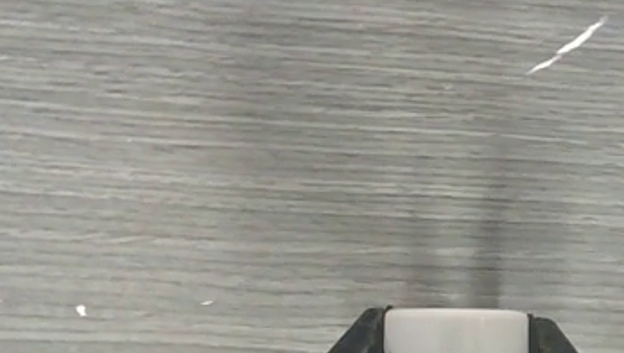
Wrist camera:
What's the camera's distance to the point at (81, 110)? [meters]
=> 0.232 meters
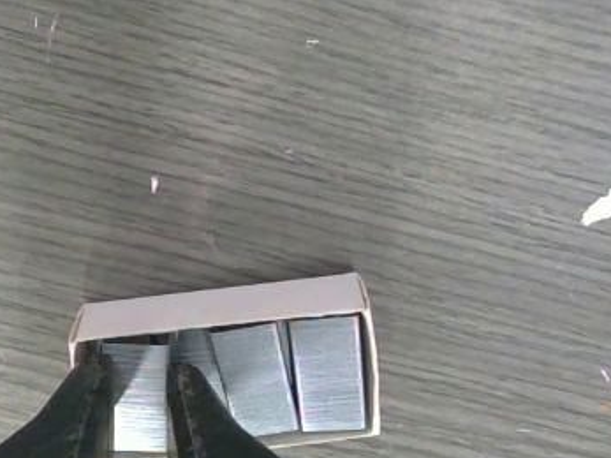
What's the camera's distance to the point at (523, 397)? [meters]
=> 0.168 meters
